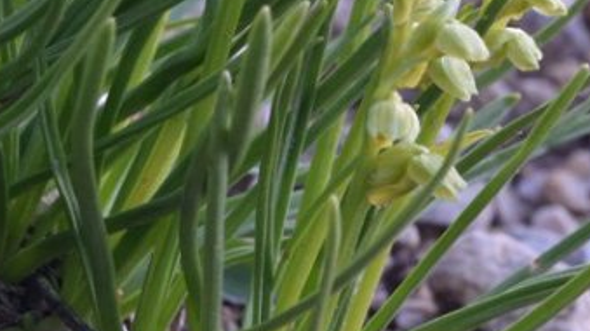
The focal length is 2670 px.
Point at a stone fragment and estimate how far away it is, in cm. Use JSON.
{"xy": [477, 265], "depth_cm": 52.6}
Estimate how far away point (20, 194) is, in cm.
41.0
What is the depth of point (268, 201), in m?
0.39
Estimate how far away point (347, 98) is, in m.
0.41
